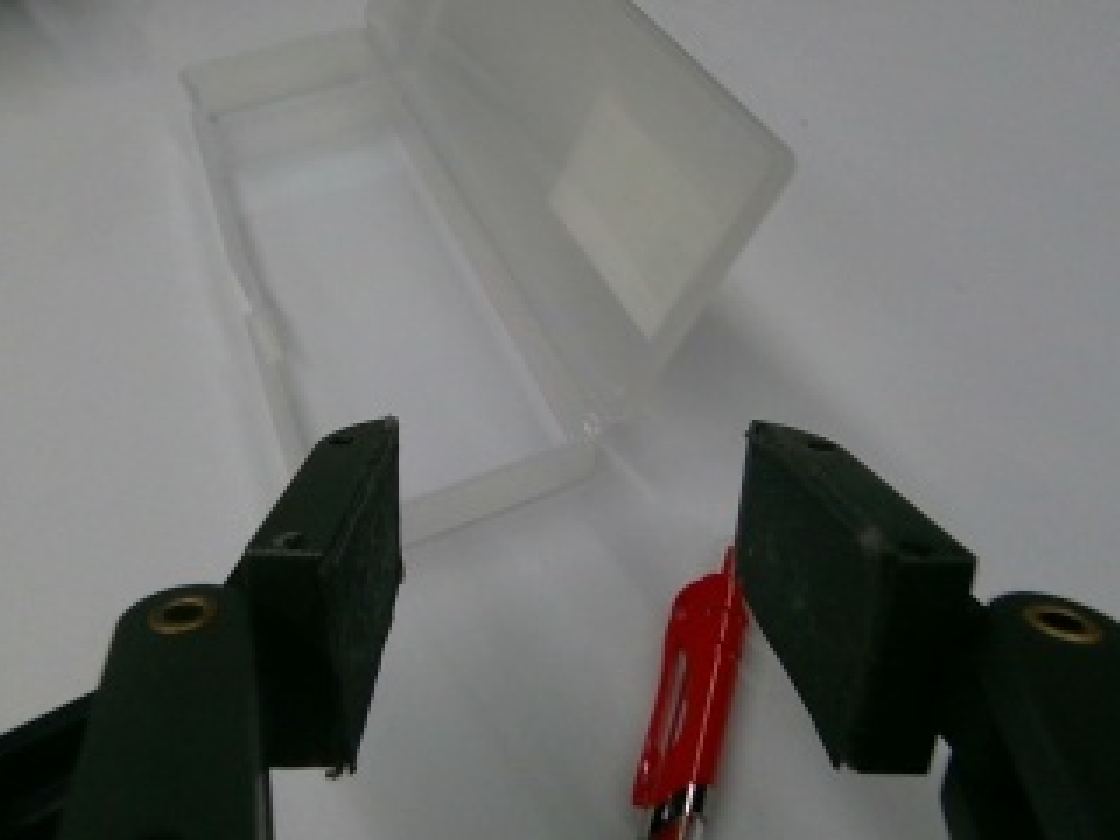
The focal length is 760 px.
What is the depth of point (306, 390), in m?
0.214
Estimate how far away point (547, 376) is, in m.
0.213
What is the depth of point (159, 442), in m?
0.207
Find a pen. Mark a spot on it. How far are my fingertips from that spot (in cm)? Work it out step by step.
Where the fingertips would meet: at (556, 464), depth: about 11.2 cm
Pen: at (691, 687), depth: about 15.3 cm
Ahead = object depth - fingertip depth = 15.3 - 11.2 = 4.1 cm
Right of the fingertips: about 3.1 cm
Down from the fingertips: about 4.8 cm
Distance = sqrt(ahead^2 + right^2 + down^2) = sqrt(4.1^2 + 3.1^2 + 4.8^2) = 7.0 cm
